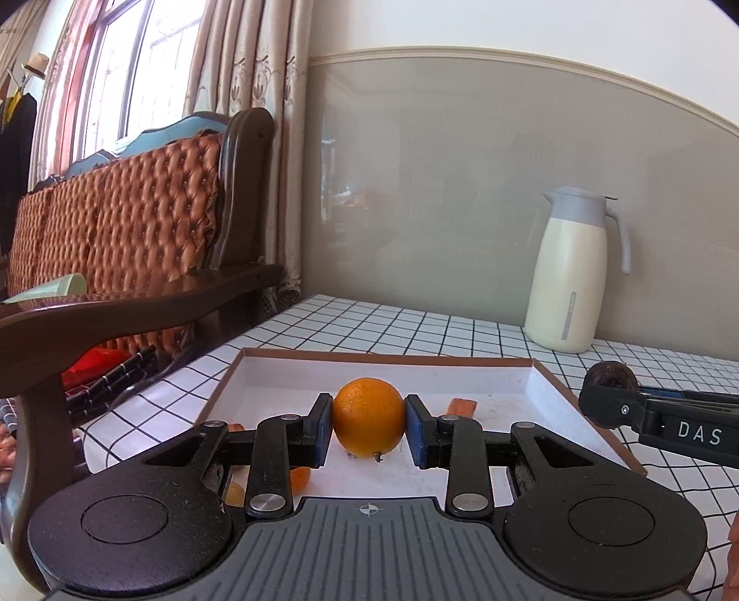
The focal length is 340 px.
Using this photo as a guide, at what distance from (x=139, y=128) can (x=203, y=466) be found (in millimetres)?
1491

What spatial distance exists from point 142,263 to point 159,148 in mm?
275

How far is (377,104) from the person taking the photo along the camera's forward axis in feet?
2.048

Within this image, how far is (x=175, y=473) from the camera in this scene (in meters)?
0.064

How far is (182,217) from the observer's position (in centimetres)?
58.9

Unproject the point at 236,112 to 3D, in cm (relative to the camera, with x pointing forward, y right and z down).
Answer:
(63.0, -29.6, -46.2)

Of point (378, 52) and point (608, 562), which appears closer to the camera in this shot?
point (608, 562)

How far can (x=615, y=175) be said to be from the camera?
1.683 feet

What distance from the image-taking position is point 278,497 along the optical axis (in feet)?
0.205

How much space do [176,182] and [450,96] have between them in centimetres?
58.7

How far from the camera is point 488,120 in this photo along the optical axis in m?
0.569

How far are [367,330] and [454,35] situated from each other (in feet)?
2.137

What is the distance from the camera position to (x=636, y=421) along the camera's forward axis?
0.126 metres

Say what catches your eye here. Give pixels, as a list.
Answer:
- box (582, 418)

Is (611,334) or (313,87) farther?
(313,87)

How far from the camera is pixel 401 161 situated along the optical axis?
64.7cm

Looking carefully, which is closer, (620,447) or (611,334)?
(620,447)

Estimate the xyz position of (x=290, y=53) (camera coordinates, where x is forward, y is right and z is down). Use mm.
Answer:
(586, -176, -591)
